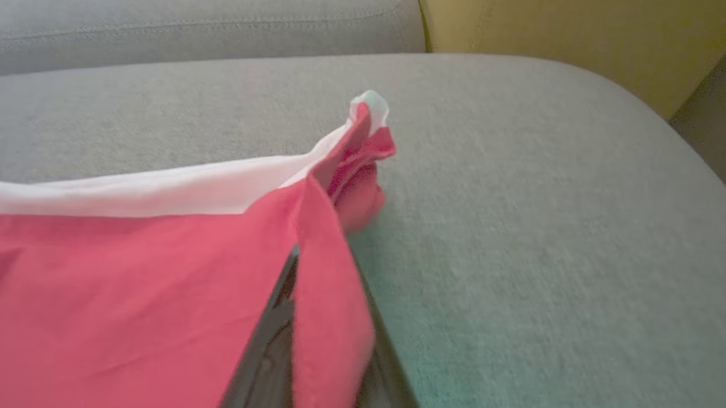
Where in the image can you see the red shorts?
[60, 299]

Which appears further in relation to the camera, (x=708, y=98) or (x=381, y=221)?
(x=708, y=98)

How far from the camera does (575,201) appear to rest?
21.1 centimetres

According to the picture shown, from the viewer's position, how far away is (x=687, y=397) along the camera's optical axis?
148mm

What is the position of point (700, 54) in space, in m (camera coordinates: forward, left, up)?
(0.395, -0.328, 0.146)

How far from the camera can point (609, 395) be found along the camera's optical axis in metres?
0.145

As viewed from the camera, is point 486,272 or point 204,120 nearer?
point 486,272

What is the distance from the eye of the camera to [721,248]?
0.203 m

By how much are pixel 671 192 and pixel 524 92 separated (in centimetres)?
11.0

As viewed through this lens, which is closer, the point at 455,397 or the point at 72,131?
the point at 455,397

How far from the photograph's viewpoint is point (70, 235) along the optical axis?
16.7 cm

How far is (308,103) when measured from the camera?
0.839 feet

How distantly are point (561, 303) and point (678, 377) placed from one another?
0.159 feet

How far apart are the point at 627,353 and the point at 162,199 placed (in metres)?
0.217

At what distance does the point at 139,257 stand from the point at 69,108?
6.41 inches

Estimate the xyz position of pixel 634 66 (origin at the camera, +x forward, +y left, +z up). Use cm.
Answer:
(39.8, -26.6, 13.5)

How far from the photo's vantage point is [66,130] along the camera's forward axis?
22.5cm

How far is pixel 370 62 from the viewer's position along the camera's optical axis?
29.8cm
